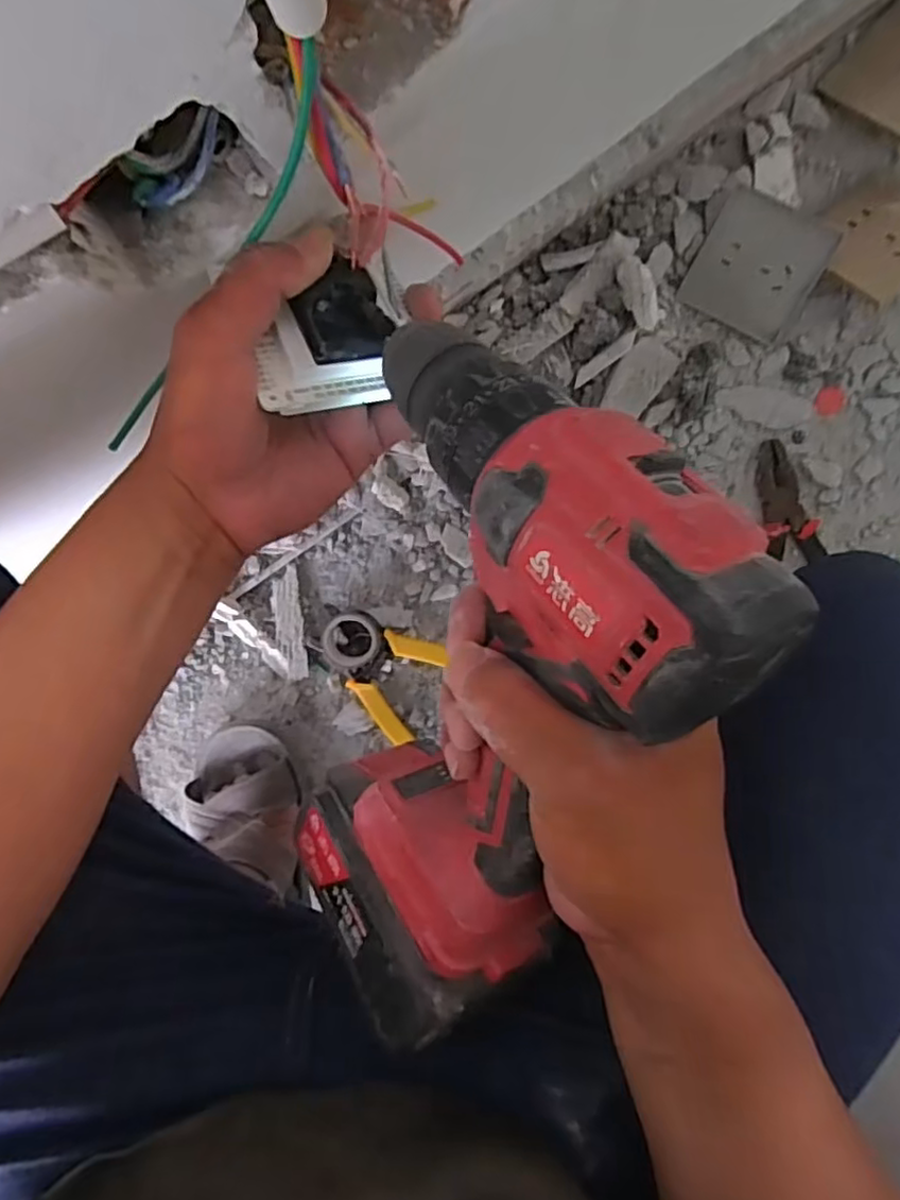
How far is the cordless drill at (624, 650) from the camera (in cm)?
26.7
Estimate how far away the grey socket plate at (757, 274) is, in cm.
52.5
